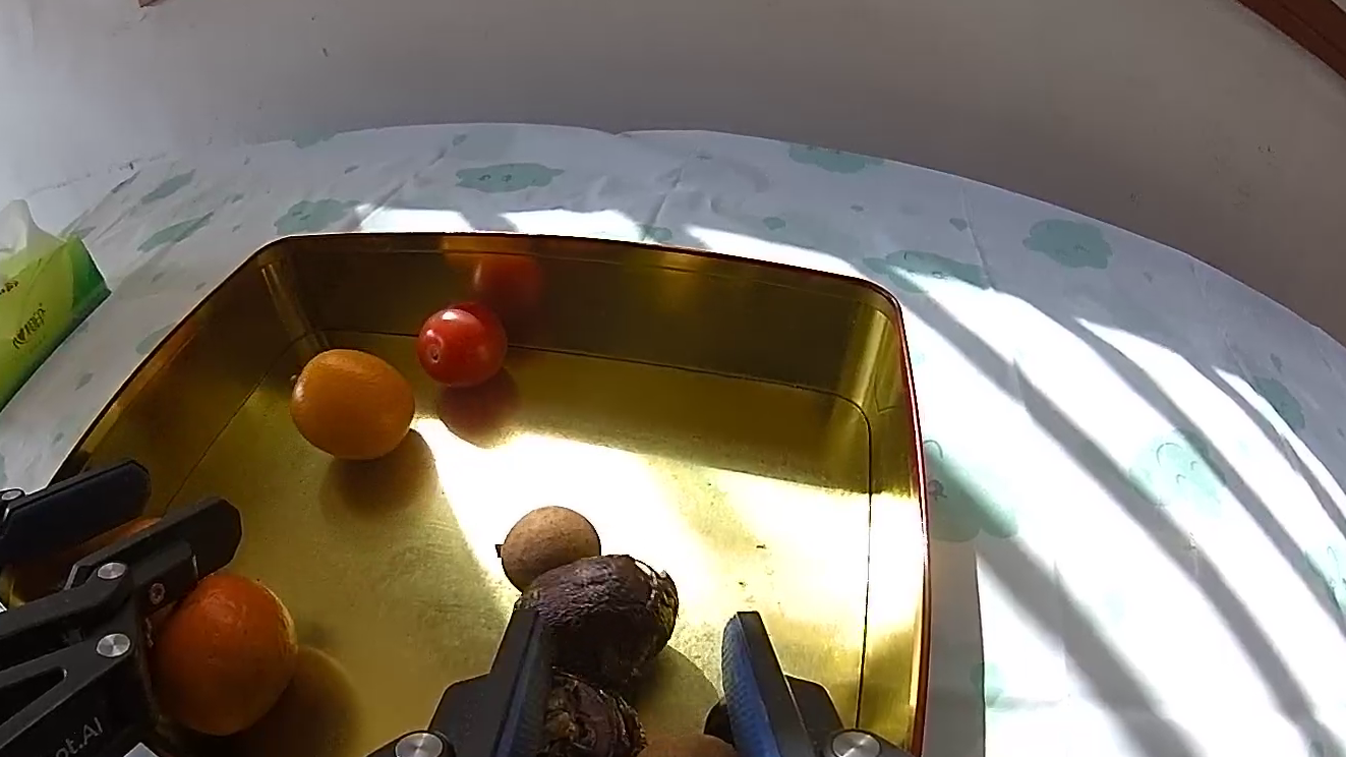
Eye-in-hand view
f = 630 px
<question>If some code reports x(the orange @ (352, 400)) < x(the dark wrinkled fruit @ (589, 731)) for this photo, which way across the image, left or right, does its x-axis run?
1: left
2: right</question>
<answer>2</answer>
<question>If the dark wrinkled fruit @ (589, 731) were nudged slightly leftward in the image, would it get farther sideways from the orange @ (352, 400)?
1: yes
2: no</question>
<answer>2</answer>
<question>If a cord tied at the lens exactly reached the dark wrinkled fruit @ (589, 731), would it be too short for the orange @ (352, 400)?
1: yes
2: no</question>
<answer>1</answer>
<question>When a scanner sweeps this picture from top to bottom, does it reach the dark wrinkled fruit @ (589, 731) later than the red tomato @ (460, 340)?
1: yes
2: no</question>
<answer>1</answer>
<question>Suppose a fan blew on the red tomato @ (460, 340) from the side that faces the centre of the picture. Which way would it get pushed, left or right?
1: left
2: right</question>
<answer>1</answer>
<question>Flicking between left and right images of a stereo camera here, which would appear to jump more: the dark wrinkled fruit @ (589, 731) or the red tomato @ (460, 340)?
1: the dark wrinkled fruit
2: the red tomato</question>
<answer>1</answer>
